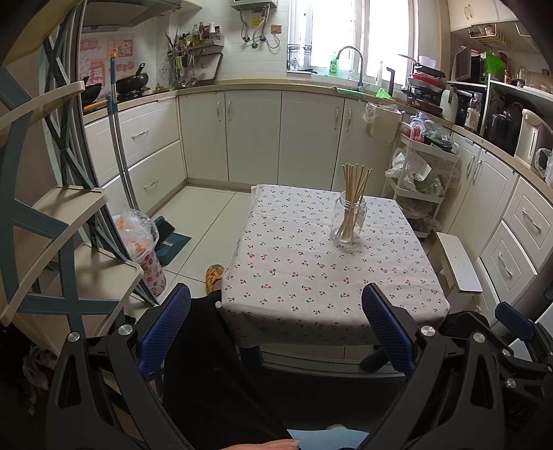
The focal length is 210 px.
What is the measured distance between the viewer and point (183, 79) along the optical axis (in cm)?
141.7

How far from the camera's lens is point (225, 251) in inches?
43.21

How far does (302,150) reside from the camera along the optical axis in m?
1.292

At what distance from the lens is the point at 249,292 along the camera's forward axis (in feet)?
1.304

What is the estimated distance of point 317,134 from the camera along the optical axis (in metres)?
1.204

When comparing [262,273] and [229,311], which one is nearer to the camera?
[229,311]

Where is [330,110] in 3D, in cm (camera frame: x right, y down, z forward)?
(32.7, -67.2, 109.5)

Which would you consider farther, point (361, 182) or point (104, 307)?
point (361, 182)

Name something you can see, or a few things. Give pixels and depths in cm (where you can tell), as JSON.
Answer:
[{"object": "clear glass jar", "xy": [349, 222]}, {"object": "white stool", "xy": [458, 267]}, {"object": "bagged bin", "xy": [145, 249], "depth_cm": 70.1}, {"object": "shelf rack", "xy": [52, 215]}, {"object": "cherry-print cloth", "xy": [311, 270], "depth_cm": 45.7}, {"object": "dustpan", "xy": [171, 239]}]

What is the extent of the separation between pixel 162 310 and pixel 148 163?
134.4cm

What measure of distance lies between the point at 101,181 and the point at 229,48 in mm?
1499

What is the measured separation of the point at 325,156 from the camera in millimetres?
1281

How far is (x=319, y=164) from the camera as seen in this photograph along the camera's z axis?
132.3 centimetres

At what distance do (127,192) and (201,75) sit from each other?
52.14 inches

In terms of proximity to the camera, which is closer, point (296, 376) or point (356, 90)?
point (296, 376)

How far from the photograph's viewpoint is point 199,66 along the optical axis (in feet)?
4.521

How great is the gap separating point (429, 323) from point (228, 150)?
144.8 centimetres

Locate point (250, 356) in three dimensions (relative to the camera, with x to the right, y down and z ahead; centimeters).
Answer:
(-7.8, 41.2, 57.8)
